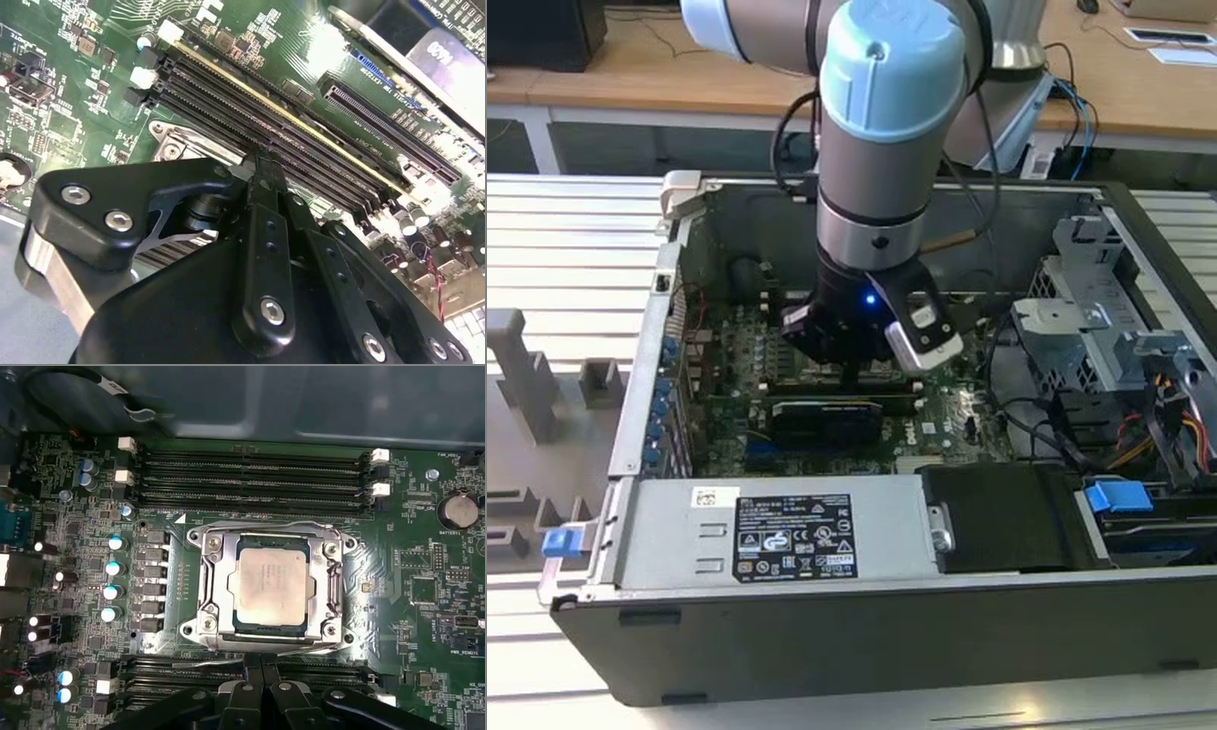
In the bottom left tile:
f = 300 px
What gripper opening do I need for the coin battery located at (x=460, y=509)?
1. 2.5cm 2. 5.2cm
1

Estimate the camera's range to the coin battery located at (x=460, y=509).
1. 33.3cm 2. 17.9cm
2

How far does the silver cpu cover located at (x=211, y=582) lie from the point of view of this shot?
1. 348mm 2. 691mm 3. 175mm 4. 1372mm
3

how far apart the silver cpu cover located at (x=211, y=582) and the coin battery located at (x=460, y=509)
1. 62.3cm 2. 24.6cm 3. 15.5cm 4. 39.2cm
3

